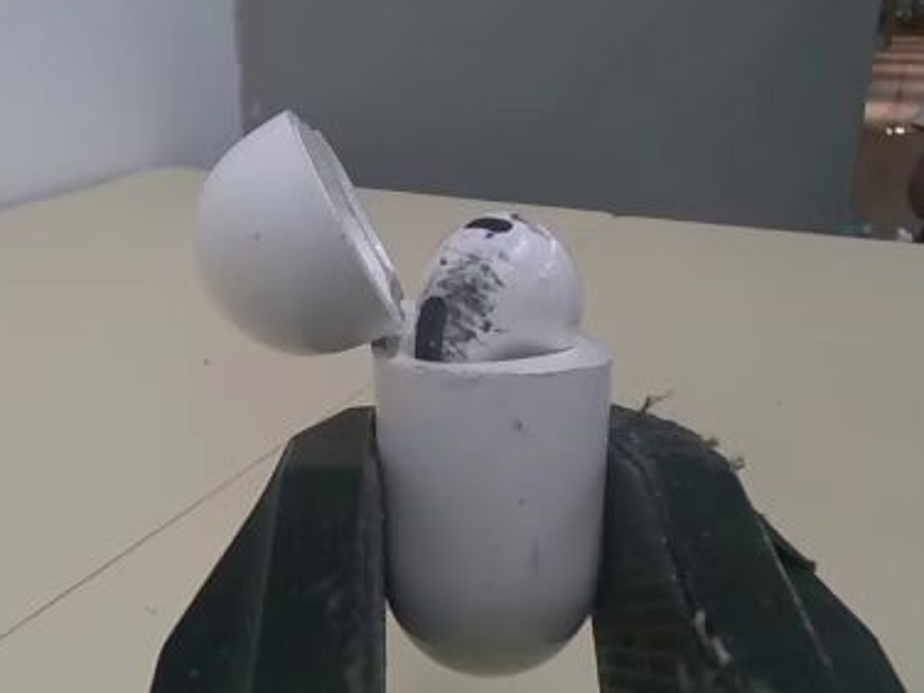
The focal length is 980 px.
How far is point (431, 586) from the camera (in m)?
0.078
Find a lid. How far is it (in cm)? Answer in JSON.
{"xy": [293, 261], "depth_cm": 7.6}
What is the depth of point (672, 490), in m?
0.073
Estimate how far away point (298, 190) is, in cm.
7.6
